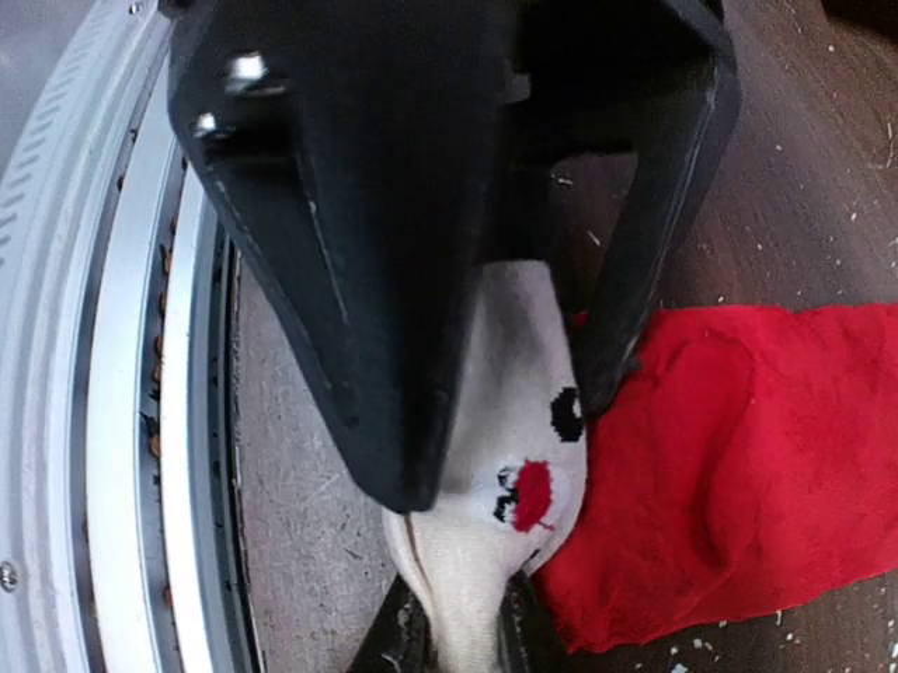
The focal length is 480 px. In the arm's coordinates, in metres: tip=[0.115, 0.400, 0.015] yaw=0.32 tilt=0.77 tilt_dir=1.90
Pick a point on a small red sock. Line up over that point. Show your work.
Small red sock: at (740, 501)
Spot straight below the gripper: (463, 589)
Gap right in the image ≈ 0.064 m
Gap up in the image ≈ 0.013 m
Image right, in the arm's axes = (cos(yaw), sin(yaw)) = (cos(0.32), sin(0.32)) = (0.949, 0.315)
Image up, in the arm's axes = (-sin(yaw), cos(yaw)) = (-0.315, 0.949)
Move = gap right × image right + gap up × image up = 0.064 × (0.949, 0.315) + 0.013 × (-0.315, 0.949) = (0.057, 0.032) m
New position = tip + move = (0.115, 0.400) + (0.057, 0.032) = (0.172, 0.432) m
Length of the move = √(0.057² + 0.032²) = 0.065 m
Lined up already (within 0.02 m)? 0.065 ≥ 0.02, so no
